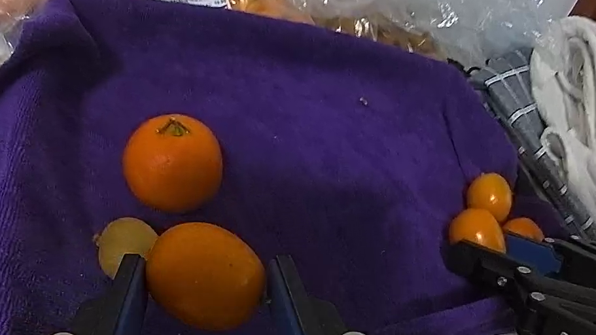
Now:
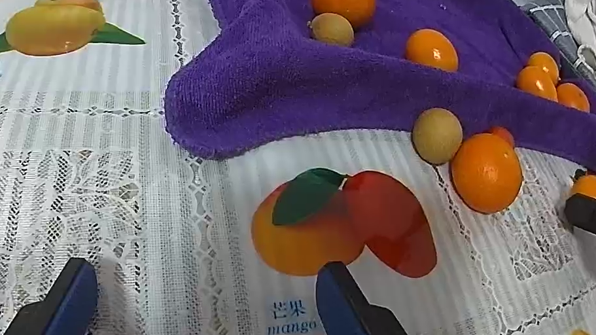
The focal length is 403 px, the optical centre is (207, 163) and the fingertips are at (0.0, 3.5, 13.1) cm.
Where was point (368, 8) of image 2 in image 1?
[208, 176]
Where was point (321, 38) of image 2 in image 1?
[102, 271]
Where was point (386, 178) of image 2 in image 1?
out of view
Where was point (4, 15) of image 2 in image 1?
out of view
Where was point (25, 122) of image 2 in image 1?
out of view
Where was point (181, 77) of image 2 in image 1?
out of view
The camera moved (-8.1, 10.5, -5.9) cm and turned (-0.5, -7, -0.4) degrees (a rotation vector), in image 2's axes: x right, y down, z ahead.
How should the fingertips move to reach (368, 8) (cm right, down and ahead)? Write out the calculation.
In image 1: (208, 176)
Lens distortion: too large to triangulate
Depth by eye ~ 22.3 cm
Right of the camera ~ 10.0 cm
Down from the camera ~ -9.6 cm
From the fingertips = (right, down, depth) - fingertips = (10.0, -9.6, 22.3) - (0.0, 3.5, 13.1) = (10.0, -13.1, 9.2) cm
Would closing now pinch that exact spot? no
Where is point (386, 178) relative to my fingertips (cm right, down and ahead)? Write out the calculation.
In image 1: out of view, so can't triangulate
Depth by eye ~ 16.8 cm
Right of the camera ~ 8.1 cm
Down from the camera ~ 0.7 cm
From the fingertips = (right, down, depth) - fingertips = (8.1, 0.7, 16.8) - (0.0, 3.5, 13.1) = (8.1, -2.8, 3.7) cm
Would closing now pinch that exact spot? no
